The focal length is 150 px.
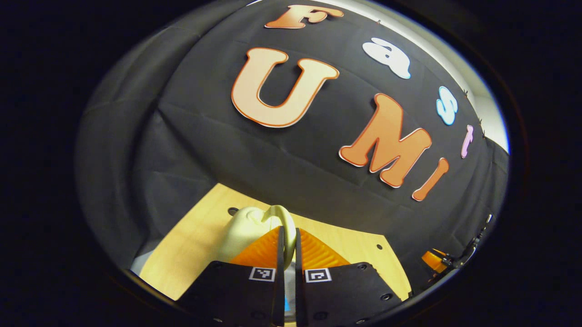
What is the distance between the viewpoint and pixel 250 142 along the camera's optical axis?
0.52 m

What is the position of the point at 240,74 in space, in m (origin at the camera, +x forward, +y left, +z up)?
(0.404, 0.180, 0.376)

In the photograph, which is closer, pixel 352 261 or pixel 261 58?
pixel 261 58

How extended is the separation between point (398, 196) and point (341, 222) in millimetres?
336

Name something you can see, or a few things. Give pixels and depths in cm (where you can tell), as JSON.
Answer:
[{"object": "wooden counter", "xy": [191, 245], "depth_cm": 31.1}, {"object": "small suitcase", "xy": [245, 229]}]

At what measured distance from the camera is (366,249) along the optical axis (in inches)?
23.39

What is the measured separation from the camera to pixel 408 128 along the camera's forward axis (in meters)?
0.42

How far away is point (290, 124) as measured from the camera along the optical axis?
461mm

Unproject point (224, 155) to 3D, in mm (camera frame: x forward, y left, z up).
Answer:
(555, 272, 52)

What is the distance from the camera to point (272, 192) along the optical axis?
0.63 metres

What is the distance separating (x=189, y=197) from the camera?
24.68 inches

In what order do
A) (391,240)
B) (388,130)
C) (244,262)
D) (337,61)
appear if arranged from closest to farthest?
(244,262) → (337,61) → (388,130) → (391,240)

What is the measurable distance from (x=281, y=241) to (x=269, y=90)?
48.4 cm

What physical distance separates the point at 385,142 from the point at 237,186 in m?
0.67

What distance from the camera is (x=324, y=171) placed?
1.760 ft

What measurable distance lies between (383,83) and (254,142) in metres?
0.54

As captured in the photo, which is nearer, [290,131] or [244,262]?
[244,262]

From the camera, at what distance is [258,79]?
409mm
